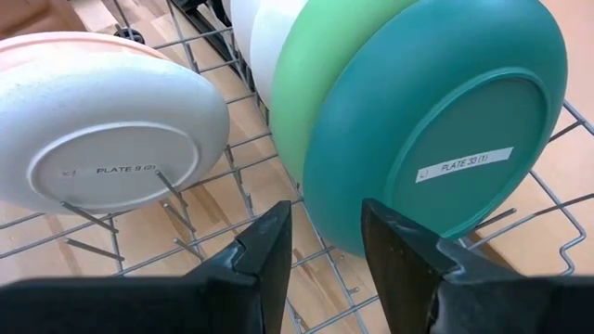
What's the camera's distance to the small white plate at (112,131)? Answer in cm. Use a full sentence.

From where the picture was taken, the small white plate at (112,131) is about 21.3 cm away.

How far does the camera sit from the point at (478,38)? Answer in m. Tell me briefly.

The point at (478,38) sits 0.149 m from the camera.

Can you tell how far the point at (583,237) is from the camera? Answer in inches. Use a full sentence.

Along the camera's viewing axis, the point at (583,237) is 14.4 in out.

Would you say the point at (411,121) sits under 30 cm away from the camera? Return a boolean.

true

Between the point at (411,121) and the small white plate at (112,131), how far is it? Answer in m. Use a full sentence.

From the small white plate at (112,131) to the point at (411,121) it is 0.199 m.

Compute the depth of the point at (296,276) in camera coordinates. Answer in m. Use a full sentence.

The z-distance from the camera to the point at (296,276) is 0.348 m.

